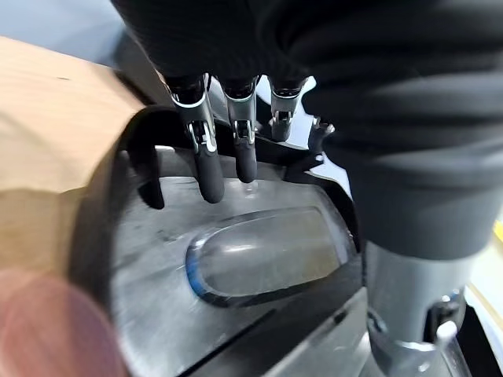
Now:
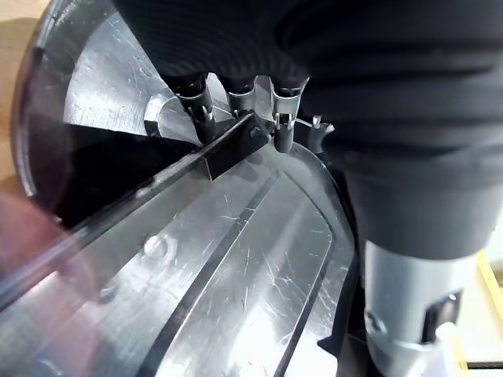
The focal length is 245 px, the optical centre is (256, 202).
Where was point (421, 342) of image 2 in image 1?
on the gripper
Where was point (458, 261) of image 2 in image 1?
on the gripper
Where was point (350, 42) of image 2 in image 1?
on the gripper
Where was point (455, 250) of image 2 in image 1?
on the gripper
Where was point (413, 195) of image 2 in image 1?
on the gripper
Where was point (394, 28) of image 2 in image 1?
on the gripper
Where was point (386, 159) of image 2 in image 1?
on the gripper
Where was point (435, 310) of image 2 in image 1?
on the gripper
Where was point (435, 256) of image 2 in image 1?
on the gripper
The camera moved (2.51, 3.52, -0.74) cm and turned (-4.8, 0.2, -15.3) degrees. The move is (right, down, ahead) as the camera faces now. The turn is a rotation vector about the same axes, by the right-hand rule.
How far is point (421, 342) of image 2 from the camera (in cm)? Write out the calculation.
Same point in image 1: it moves with the camera, so can't triangulate
Estimated depth ≈ 7.3 cm
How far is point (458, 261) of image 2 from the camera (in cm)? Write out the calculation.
Same point in image 1: it moves with the camera, so can't triangulate
Estimated depth ≈ 5.9 cm
